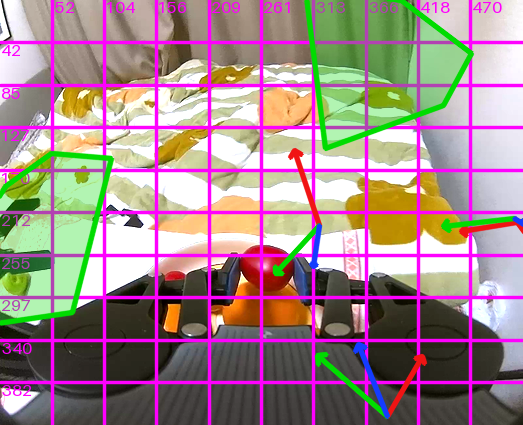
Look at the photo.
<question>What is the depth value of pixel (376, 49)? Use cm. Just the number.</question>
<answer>92.8</answer>
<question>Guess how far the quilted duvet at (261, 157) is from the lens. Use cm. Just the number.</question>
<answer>62.8</answer>
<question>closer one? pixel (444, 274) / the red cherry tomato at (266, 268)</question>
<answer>red cherry tomato at (266, 268)</answer>
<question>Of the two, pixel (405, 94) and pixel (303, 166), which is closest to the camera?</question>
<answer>pixel (303, 166)</answer>
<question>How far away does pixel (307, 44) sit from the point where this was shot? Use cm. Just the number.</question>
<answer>99.1</answer>
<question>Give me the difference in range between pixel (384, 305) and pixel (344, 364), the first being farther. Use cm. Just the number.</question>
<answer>2.3</answer>
